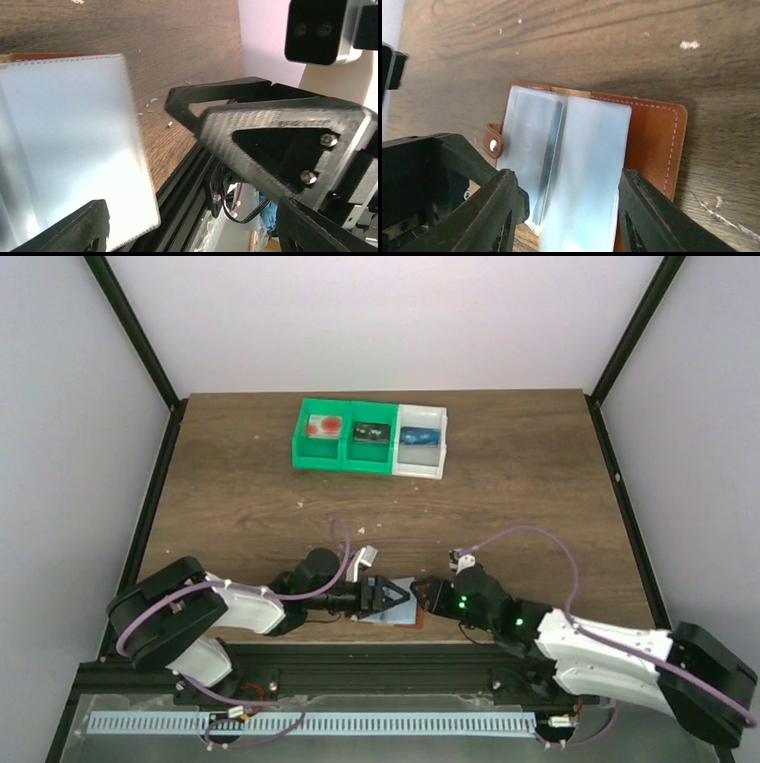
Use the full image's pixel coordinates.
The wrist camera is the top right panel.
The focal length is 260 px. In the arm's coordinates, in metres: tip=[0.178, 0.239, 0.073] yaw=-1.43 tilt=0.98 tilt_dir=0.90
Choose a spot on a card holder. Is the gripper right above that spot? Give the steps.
Card holder: pixel (656, 131)
Going straight down, the gripper lands at: (653, 174)
Offset right in the image ≈ 0.009 m
Offset up in the image ≈ 0.021 m
Image right, in the arm's axes = (cos(yaw), sin(yaw)) = (cos(-1.43), sin(-1.43)) = (0.140, -0.990)
Image up, in the arm's axes = (-sin(yaw), cos(yaw)) = (0.990, 0.140)
Move = offset right * image right + offset up * image up = 0.009 * (0.140, -0.990) + 0.021 * (0.990, 0.140) = (0.022, -0.006) m
Target = tip + move = (0.178, 0.239) + (0.022, -0.006) = (0.200, 0.233) m
Distance to move = sqrt(0.022^2 + (-0.006)^2) = 0.023 m
Lined up (within 0.02 m)? 0.023 >= 0.02, so no
